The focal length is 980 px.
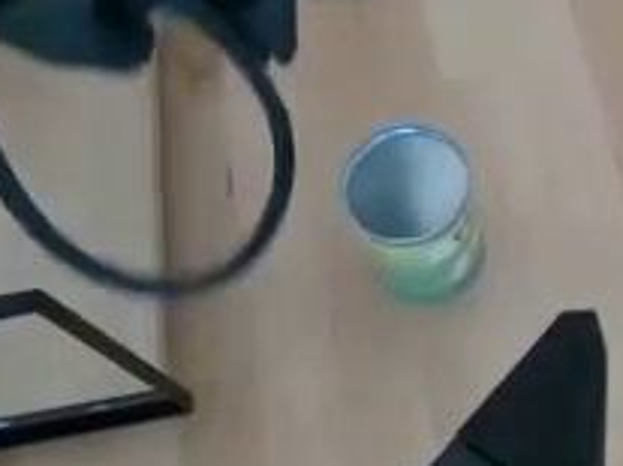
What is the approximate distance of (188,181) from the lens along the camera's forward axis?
647 millimetres

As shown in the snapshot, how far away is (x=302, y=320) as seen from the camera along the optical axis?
0.59 meters

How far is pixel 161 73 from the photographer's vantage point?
689 mm

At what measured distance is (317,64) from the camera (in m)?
0.66

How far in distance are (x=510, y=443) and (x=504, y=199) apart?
0.53 meters

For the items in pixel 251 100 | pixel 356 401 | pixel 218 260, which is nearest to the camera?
pixel 356 401

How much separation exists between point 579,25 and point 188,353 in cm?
32.3

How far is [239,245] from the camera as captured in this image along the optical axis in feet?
2.03

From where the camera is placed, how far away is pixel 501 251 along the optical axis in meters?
0.58

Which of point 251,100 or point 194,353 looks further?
point 251,100

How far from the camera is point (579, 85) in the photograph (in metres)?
0.61

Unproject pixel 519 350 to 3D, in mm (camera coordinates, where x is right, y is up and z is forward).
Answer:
(119, -67, 549)

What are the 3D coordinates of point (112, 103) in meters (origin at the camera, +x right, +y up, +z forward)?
(-0.117, 0.080, 0.629)

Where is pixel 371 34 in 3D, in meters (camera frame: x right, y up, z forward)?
(0.042, 0.135, 0.662)

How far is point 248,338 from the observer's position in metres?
0.59

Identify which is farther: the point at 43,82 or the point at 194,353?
the point at 43,82

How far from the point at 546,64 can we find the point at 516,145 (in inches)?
2.49

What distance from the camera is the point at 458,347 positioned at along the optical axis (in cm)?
55.9

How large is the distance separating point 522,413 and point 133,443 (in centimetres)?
52.9

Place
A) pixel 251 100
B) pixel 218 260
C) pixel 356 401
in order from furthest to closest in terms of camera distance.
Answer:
pixel 251 100 > pixel 218 260 > pixel 356 401

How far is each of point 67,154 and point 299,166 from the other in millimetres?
136

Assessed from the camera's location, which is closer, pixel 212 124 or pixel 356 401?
pixel 356 401

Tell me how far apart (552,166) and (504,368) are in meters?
0.13
